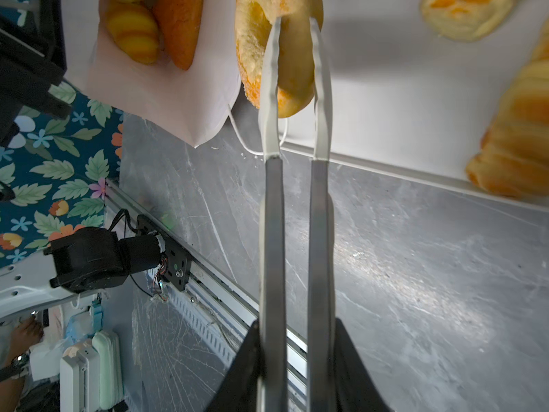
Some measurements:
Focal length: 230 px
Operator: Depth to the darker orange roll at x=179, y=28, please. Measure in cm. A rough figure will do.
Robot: Roughly 34 cm from the viewpoint.
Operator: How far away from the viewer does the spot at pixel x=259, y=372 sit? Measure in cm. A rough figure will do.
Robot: Depth: 8 cm.
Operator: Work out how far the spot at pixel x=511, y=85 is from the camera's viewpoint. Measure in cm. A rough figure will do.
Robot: That's 15 cm.
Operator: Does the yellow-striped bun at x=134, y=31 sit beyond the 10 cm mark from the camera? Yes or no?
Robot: Yes
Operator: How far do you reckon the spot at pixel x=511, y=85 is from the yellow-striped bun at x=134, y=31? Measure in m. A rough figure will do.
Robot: Best guess: 0.43 m.
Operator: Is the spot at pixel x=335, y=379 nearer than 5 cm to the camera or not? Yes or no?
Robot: No
